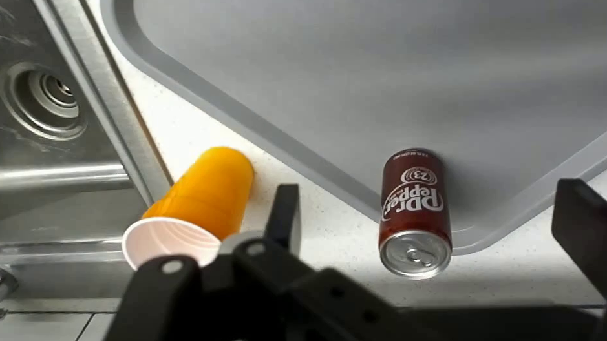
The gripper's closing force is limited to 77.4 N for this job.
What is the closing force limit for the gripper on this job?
The gripper's closing force is limited to 77.4 N.
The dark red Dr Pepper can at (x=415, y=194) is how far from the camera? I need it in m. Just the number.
0.370
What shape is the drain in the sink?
The sink drain is round.
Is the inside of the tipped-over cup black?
No, the inside of the cup is a pale, whitish colour.
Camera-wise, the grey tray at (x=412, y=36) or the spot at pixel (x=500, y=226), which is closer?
grey tray at (x=412, y=36)
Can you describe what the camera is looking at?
The view looks down on a light speckled counter beside a metal sink, with a large grey tray on it. An orange cup lies on its side near the sink, and a dark red Dr Pepper can is by the edge of the tray. Black gripper parts show along the bottom and right of the picture.
